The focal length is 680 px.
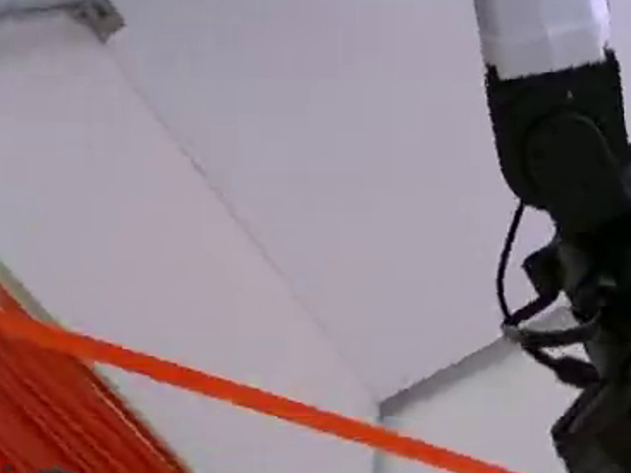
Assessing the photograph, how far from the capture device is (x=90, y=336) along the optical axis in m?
0.570

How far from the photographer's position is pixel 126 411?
1.791 feet

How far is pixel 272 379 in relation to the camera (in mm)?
778

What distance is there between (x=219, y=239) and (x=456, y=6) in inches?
15.65

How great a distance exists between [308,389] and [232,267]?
0.177m

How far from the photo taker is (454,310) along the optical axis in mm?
930

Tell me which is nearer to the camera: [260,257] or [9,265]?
[9,265]

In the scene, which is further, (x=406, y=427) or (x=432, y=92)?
(x=406, y=427)

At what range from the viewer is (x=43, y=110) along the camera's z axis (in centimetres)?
68.2

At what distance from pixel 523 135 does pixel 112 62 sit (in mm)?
675

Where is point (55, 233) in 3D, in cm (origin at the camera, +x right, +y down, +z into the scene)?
(-21.8, -0.2, 60.2)

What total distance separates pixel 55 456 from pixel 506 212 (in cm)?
60.7

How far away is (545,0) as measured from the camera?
271mm

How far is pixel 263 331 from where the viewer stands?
2.695 feet

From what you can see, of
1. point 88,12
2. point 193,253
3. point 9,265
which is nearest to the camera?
point 9,265

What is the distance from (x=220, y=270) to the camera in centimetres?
81.1

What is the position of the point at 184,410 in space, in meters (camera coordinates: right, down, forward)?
(-0.115, 0.155, 0.615)

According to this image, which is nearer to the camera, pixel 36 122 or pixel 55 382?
pixel 55 382

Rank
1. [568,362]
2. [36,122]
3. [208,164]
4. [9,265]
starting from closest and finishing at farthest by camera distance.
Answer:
[568,362], [9,265], [36,122], [208,164]

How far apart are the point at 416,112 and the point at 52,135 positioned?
1.347 feet

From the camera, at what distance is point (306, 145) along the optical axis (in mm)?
870

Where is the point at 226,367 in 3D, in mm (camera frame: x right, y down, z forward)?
(-90, 135, 709)

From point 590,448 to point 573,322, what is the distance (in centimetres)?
7.2
